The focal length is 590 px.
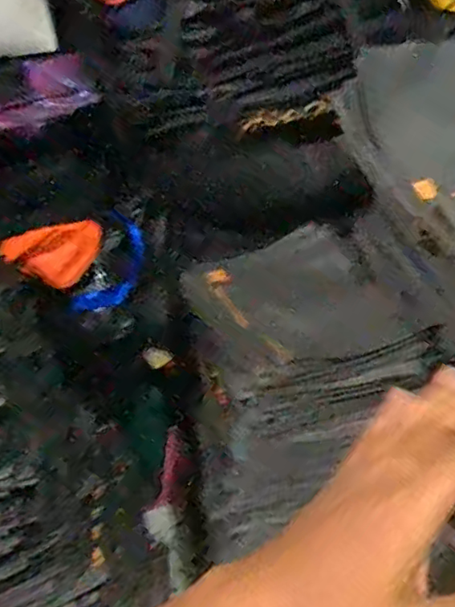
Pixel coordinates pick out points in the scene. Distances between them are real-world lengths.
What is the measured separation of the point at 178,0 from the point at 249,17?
108 mm

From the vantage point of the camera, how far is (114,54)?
86.8 centimetres

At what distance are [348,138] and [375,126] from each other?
2.37 inches

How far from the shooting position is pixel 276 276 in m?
1.033

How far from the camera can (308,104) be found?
919 mm

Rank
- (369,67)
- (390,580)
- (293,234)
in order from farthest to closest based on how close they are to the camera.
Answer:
(293,234) → (369,67) → (390,580)

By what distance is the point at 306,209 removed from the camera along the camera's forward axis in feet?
3.284

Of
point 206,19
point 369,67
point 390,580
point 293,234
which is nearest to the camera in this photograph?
point 390,580

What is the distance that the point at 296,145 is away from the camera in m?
0.946

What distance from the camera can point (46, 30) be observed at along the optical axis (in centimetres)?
88.2

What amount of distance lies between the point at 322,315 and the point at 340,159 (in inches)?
11.06

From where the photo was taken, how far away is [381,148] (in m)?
0.976

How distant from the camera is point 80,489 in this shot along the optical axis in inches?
35.05

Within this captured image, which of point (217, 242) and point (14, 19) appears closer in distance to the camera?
point (14, 19)

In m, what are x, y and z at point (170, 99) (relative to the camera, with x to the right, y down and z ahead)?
(-0.085, -0.316, 0.887)

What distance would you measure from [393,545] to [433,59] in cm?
90.4

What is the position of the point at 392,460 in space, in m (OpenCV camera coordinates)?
(0.081, 0.074, 0.287)

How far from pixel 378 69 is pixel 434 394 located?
2.500 ft

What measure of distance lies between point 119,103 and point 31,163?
0.163 metres

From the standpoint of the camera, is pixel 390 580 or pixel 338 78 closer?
pixel 390 580

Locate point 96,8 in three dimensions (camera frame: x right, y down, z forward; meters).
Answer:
(-0.190, -0.436, 0.844)

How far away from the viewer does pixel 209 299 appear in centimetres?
101.2
